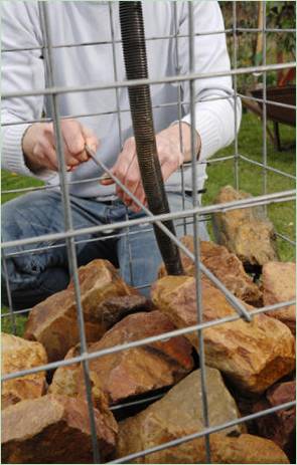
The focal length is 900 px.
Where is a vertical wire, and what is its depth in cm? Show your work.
Location: (66, 219)
Opposite edges: (42, 2), (95, 460)
Apparent size = sqrt((95 - 42)**2 + (460 - 2)**2) = 461 px
True size ~ 33.6 cm
Depth = focal length * true size / apparent size = 900 * 33.6 / 461 = 65.6 cm
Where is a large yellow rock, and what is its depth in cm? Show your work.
Location: (130, 361)
Opposite edges: (49, 390), (187, 340)
Apparent size = sqrt((187 - 49)**2 + (390 - 340)**2) = 147 px
True size ~ 13.5 cm
Depth = focal length * true size / apparent size = 900 * 13.5 / 147 = 82.7 cm
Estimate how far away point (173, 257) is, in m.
0.88
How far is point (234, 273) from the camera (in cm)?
91.0
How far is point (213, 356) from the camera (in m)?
0.79
